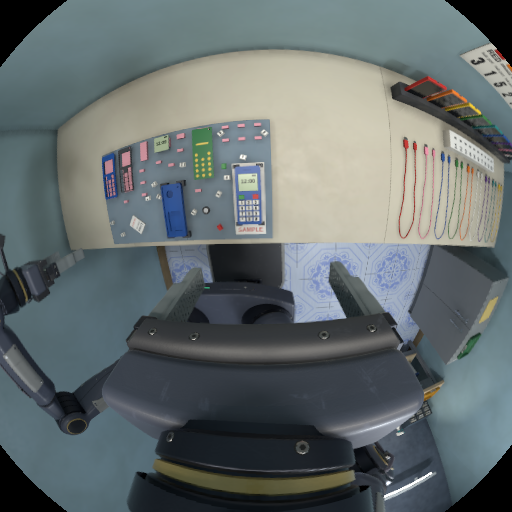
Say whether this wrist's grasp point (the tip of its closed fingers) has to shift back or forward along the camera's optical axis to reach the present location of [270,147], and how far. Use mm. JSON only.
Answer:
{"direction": "forward", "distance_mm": 234}

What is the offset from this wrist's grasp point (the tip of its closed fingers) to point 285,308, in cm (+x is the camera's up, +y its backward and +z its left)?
(-14.6, -41.2, -8.3)

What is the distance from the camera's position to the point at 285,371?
0.169 feet

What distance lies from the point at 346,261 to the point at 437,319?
1.064 meters

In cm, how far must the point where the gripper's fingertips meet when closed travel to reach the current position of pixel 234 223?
33.2

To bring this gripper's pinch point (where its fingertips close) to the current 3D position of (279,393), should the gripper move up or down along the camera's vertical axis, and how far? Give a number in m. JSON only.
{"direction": "down", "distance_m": 0.022}

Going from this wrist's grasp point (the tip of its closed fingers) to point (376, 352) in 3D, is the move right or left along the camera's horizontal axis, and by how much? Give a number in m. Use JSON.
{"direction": "right", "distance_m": 0.034}

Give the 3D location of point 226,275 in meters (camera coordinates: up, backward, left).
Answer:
(-0.125, -1.216, 0.189)

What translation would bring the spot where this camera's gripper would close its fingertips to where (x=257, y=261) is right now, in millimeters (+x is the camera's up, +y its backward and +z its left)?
(-17, -1002, -1)

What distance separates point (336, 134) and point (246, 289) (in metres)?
0.509

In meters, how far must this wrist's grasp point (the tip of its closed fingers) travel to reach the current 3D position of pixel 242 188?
0.312

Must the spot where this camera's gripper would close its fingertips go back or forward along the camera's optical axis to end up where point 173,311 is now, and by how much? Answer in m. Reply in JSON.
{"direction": "back", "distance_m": 0.054}

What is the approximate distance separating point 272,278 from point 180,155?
0.932 meters

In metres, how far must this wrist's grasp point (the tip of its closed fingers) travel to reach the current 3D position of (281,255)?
0.988

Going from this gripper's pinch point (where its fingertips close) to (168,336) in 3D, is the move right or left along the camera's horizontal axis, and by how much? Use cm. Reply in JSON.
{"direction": "left", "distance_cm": 4.4}

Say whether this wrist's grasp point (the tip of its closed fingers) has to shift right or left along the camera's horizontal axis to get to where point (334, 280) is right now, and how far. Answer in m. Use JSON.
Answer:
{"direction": "right", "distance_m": 0.054}

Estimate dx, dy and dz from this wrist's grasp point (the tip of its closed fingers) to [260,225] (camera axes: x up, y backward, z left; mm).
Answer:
(91, -300, -3)

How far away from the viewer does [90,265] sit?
0.690 metres

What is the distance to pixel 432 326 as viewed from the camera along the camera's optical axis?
112.1cm

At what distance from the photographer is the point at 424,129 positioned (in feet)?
1.053
